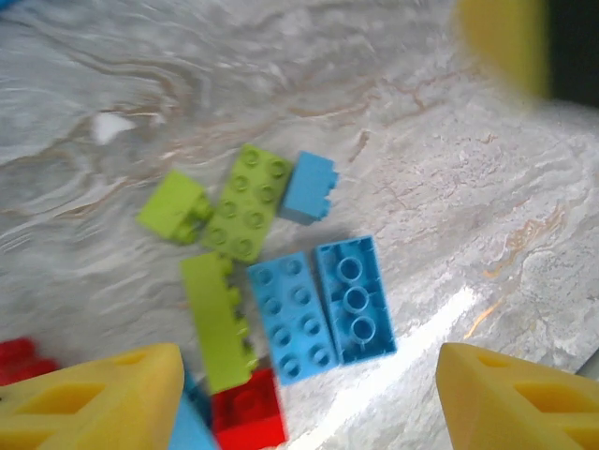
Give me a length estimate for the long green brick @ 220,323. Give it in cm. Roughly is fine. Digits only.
6
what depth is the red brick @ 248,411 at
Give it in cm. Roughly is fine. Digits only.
17
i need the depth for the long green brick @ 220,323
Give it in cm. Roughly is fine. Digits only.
17
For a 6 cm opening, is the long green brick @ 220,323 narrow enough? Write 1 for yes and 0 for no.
1
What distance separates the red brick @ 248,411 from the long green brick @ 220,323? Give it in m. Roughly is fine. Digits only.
0.04
